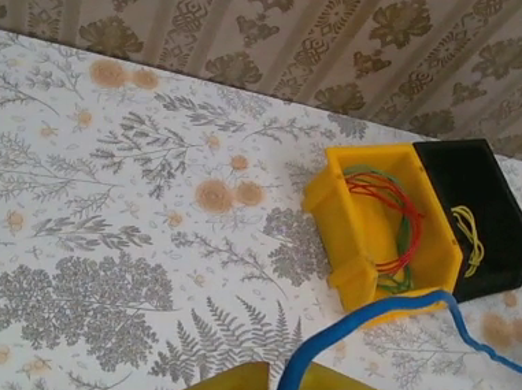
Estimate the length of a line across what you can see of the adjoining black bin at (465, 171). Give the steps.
Physical size ≈ 18.1 cm
Opposite edges: (461, 142), (501, 291)
Apparent size = sqrt((501 - 461)^2 + (291 - 142)^2) = 154 px
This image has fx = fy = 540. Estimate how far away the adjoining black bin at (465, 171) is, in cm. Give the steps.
Depth = focal length * physical size / apparent size = 540 * 18.1 / 154 = 63.5 cm
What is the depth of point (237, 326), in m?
0.51
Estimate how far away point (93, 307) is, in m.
0.47
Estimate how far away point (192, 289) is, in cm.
51.0
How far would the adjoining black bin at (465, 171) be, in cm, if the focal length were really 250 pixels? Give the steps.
Depth = focal length * physical size / apparent size = 250 * 18.1 / 154 = 29.4 cm
